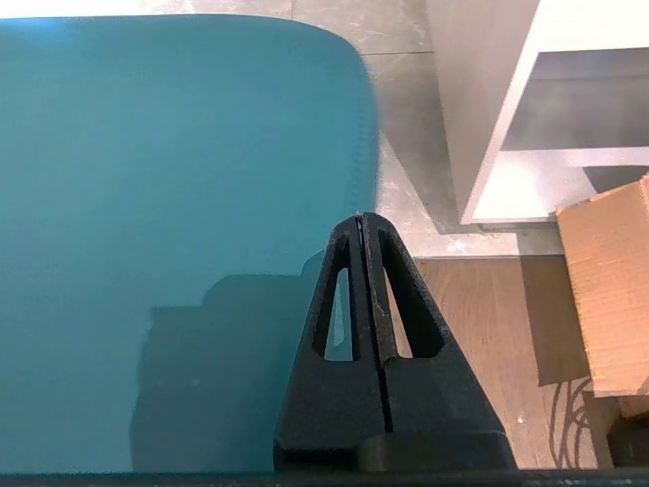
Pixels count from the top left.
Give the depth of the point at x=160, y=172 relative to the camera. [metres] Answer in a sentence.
The z-distance from the camera to the point at x=160, y=172 is 0.210 m.
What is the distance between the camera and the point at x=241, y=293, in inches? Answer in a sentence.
The point at x=241, y=293 has a depth from the camera of 7.1 in.
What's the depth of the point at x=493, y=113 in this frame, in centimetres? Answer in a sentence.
Looking through the camera, the point at x=493, y=113 is about 57.1 cm away.
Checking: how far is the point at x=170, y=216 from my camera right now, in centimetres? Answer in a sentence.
The point at x=170, y=216 appears at a camera distance of 19.9 cm.
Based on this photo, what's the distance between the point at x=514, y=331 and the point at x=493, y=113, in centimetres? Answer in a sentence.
The direct distance between the point at x=514, y=331 and the point at x=493, y=113 works out to 39.2 cm.
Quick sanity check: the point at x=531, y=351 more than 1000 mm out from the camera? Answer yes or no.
No.
